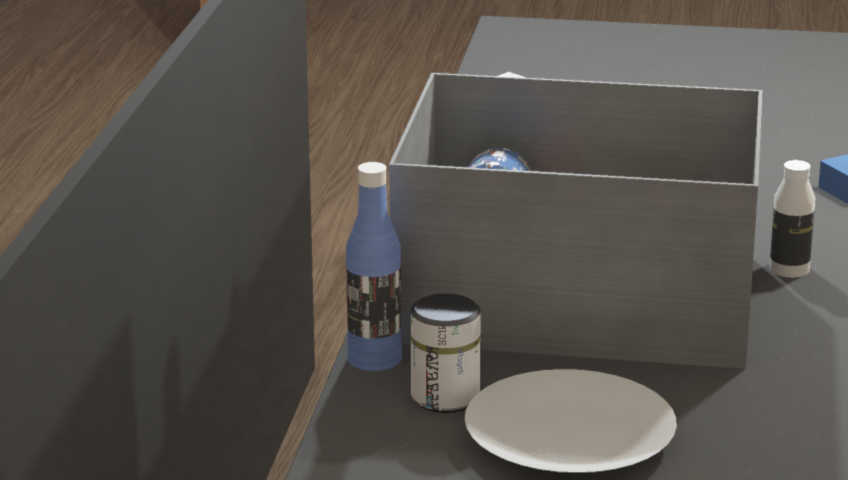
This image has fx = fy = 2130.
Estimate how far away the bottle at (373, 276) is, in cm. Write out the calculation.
Real size: about 23.7 cm
Endpoints: (373, 162), (373, 370)
Size in pixels = 370 - 162 = 208 px
Depth = focal length * real size / size in pixels = 2130 * 23.7 / 208 = 242.7 cm
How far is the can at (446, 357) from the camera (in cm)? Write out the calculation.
Real size: about 12.7 cm
Endpoints: (446, 293), (446, 412)
Size in pixels = 412 - 293 = 119 px
Depth = focal length * real size / size in pixels = 2130 * 12.7 / 119 = 227.3 cm
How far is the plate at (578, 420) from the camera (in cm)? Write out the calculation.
Real size: about 21.8 cm
Endpoints: (465, 420), (675, 420)
Size in pixels = 675 - 465 = 210 px
Depth = focal length * real size / size in pixels = 2130 * 21.8 / 210 = 221.1 cm
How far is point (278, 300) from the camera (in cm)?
348.7
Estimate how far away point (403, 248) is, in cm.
236.8
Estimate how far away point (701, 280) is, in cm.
232.6
